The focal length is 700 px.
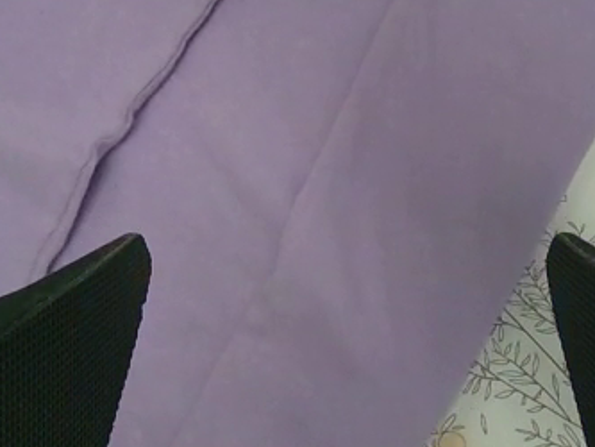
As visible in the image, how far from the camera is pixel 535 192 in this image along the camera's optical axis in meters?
0.243

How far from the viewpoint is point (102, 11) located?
1.010 feet

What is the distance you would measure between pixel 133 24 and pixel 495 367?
204mm

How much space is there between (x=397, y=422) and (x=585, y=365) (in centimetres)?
14.3

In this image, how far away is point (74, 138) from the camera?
0.311 meters

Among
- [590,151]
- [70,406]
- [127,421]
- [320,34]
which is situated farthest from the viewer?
[127,421]

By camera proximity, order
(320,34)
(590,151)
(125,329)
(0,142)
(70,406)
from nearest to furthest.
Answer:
(70,406) < (125,329) < (590,151) < (320,34) < (0,142)

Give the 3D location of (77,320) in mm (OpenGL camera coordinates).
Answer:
(-35, -15, -116)

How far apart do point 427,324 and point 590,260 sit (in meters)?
0.133

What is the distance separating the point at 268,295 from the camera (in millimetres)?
275

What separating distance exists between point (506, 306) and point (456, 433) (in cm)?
4.9

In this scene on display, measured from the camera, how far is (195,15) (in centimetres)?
29.4

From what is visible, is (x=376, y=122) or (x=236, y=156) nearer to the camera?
(x=376, y=122)

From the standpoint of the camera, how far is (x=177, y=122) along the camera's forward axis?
0.295 metres

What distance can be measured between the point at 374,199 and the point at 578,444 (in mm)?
111

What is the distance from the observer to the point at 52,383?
0.107 metres

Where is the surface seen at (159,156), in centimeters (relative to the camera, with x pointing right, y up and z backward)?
(-5.7, 2.8, -29.7)

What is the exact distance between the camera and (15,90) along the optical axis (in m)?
0.321

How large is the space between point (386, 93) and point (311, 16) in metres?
0.047

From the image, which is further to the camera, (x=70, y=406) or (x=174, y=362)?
(x=174, y=362)

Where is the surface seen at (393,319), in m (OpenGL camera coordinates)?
(0.035, -0.034, -0.257)

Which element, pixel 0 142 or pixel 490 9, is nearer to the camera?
pixel 490 9

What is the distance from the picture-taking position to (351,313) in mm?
263
